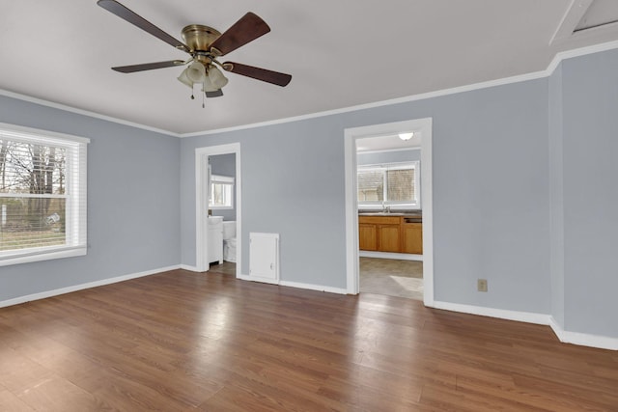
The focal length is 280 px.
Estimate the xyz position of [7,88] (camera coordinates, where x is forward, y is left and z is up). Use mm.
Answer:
(3090, 3293, 1286)

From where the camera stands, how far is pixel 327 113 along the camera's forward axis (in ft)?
12.6

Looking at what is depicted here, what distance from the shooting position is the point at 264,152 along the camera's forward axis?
432cm

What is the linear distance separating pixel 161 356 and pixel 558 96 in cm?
398

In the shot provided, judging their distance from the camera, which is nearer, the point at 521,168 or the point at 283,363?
the point at 283,363

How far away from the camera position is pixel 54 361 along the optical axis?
2131mm

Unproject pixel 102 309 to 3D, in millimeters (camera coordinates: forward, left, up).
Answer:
(3174, 2311, -1158)

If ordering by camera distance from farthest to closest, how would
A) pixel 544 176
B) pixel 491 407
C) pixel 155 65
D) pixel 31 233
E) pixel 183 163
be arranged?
pixel 183 163 → pixel 31 233 → pixel 544 176 → pixel 155 65 → pixel 491 407

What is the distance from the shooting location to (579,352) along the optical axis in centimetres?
223

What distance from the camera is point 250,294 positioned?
3.71 meters

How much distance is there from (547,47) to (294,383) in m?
3.22

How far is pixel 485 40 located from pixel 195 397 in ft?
10.6

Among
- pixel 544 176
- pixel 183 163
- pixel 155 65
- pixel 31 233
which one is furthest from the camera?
pixel 183 163

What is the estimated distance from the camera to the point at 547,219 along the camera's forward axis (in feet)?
8.93

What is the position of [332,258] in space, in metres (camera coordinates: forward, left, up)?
(3.80, -0.32, -0.70)

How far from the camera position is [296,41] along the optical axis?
2.17 metres

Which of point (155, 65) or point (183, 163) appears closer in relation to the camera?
point (155, 65)

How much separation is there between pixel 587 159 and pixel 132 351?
4.03m

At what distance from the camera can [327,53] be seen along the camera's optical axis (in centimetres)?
236

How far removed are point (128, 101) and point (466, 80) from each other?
12.7ft

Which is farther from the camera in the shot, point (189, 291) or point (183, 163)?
point (183, 163)

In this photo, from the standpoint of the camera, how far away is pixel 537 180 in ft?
9.07

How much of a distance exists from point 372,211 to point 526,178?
4.13m
